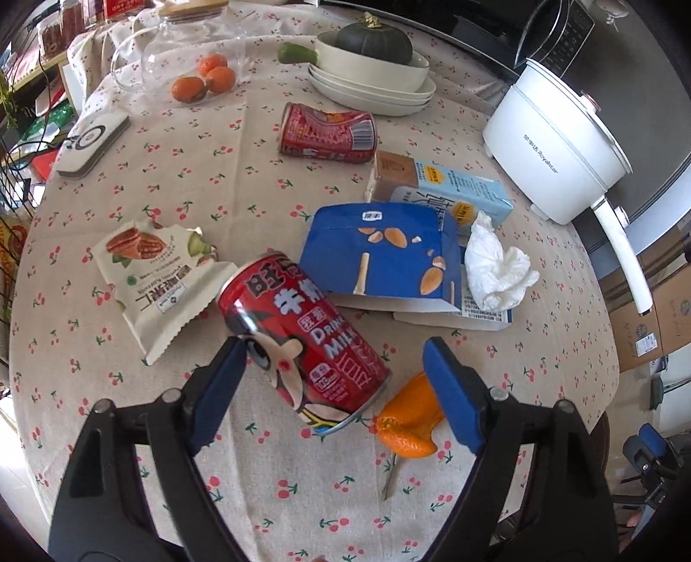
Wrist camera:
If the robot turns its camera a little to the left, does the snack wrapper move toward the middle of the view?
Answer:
Yes
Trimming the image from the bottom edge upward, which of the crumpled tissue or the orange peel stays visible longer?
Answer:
The crumpled tissue
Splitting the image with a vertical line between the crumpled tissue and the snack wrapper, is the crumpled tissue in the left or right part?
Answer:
Right
